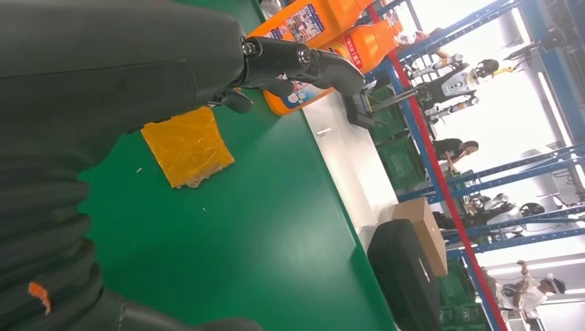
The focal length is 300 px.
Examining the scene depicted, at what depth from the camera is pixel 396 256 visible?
75.4 centimetres

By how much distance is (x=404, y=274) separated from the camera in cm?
75.3

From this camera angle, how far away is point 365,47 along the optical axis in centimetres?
50.8

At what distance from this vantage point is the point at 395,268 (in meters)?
0.749

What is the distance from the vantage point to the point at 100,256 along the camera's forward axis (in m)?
0.274

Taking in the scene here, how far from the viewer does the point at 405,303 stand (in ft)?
2.462
